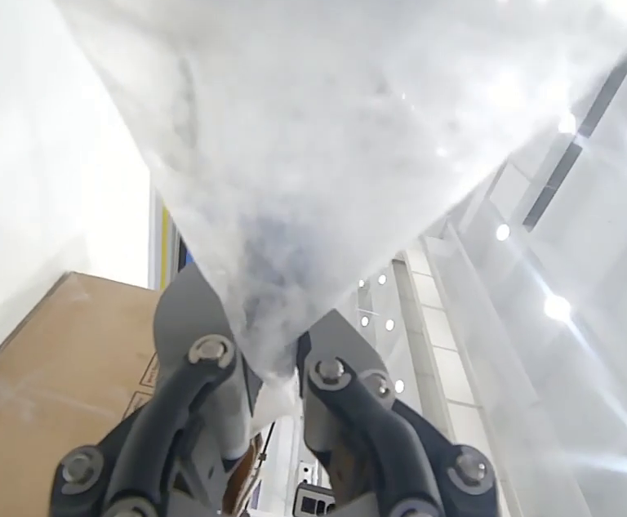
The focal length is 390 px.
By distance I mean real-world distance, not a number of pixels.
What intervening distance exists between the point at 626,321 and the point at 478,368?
269.1 centimetres

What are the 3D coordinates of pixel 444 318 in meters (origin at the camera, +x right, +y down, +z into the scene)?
(2.609, 1.194, 8.042)

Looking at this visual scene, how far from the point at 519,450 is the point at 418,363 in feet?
6.920

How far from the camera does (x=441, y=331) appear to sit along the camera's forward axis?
7.914 m

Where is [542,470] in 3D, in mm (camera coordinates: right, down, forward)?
(3546, 3281, 6124)

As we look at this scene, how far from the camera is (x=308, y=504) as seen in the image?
0.434 metres

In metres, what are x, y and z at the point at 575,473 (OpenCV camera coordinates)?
(3.863, 3.164, 5.798)

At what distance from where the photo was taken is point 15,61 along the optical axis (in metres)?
0.214

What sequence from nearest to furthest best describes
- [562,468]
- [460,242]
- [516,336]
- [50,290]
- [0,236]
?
[0,236] → [50,290] → [562,468] → [516,336] → [460,242]

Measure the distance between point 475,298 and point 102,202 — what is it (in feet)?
26.581

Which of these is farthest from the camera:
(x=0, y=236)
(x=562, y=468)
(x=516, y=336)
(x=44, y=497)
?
(x=516, y=336)

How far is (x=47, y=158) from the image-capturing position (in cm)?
26.4

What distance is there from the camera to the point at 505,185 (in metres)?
8.078

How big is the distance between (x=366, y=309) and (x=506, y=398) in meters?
2.875

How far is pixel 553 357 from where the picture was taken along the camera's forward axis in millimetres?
6570

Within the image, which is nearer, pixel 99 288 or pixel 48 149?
pixel 48 149

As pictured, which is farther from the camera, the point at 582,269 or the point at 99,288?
the point at 582,269

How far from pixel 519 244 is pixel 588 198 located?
1.365 meters

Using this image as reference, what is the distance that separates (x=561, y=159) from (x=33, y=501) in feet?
27.924

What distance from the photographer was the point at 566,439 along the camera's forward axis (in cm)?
606.8

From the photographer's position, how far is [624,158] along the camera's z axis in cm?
580.8

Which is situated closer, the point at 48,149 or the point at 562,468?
the point at 48,149

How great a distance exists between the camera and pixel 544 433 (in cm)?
616.7
